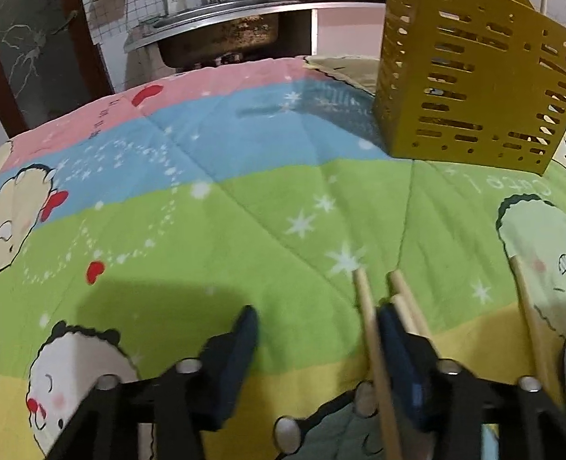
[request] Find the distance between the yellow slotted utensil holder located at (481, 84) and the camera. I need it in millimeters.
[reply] Approx. 131 millimeters.
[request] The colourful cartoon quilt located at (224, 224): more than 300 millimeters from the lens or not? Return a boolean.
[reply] False
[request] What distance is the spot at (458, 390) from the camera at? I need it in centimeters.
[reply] Approx. 5.7 centimeters.
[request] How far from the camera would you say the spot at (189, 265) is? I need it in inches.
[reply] Approx. 5.5 inches.
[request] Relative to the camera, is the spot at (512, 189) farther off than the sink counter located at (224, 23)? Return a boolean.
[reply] False
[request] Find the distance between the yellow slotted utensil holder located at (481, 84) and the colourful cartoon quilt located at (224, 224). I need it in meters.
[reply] Approx. 0.177 meters.
